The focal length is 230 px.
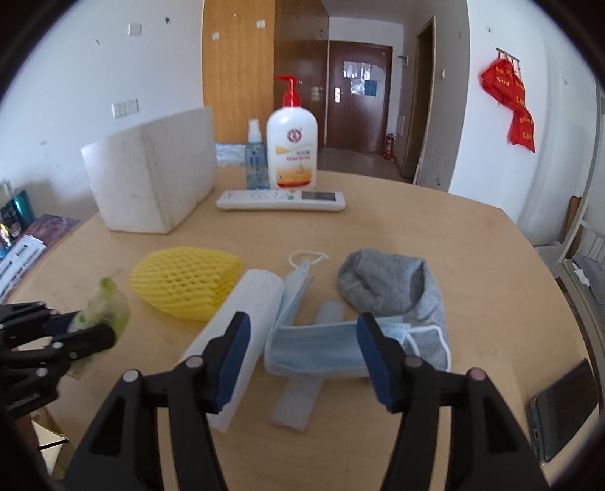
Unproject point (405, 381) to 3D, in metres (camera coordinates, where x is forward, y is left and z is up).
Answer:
(0.066, -0.036, -0.043)

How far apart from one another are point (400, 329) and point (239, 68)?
1805 millimetres

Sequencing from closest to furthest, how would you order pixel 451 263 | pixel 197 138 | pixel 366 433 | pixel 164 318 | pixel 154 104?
pixel 366 433 → pixel 164 318 → pixel 451 263 → pixel 197 138 → pixel 154 104

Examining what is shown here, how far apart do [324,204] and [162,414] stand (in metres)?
0.304

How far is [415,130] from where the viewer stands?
2257 millimetres

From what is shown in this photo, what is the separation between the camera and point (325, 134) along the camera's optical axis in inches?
141.45

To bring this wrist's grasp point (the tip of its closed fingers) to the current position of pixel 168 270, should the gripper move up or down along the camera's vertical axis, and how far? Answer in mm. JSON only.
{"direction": "up", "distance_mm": 25}

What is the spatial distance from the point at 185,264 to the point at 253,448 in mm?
155

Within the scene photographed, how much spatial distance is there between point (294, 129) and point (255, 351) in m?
0.302

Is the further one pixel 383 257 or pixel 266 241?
pixel 266 241

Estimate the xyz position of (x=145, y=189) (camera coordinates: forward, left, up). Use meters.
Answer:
(0.239, 0.203, 0.087)

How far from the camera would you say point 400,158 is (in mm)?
2821

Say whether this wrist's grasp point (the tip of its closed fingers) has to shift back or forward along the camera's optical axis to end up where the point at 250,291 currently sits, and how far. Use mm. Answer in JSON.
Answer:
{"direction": "forward", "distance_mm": 35}

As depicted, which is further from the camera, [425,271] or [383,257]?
[383,257]

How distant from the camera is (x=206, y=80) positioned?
125.3 cm

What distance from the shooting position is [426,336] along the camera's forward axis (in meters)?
0.127

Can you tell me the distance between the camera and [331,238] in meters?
0.279

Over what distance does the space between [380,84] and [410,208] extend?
3.826m

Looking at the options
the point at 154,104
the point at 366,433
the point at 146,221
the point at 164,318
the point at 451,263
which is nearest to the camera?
the point at 366,433

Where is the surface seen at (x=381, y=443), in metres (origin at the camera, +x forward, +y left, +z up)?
(0.105, -0.050, -0.119)

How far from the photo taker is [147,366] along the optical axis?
0.140 m

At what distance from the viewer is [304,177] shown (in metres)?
0.361

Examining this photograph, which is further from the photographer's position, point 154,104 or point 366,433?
point 154,104

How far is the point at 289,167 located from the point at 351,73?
12.641 ft

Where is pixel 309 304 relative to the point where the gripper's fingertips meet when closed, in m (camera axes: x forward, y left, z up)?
(0.070, -0.004, -0.005)

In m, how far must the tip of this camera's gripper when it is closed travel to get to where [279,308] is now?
0.033

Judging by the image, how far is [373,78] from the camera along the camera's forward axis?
9.147 ft
